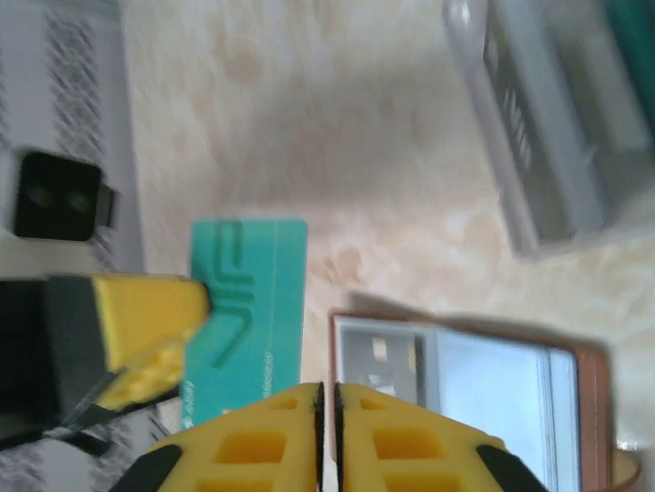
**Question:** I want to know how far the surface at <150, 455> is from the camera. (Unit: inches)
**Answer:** 2.4in

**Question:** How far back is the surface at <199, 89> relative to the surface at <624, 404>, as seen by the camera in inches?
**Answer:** 11.5in

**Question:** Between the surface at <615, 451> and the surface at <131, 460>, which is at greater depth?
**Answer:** The surface at <131, 460>

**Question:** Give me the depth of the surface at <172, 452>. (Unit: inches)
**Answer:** 2.4in

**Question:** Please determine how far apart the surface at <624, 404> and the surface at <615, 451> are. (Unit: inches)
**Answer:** 0.8in

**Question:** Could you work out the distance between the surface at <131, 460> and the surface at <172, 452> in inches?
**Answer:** 32.4in

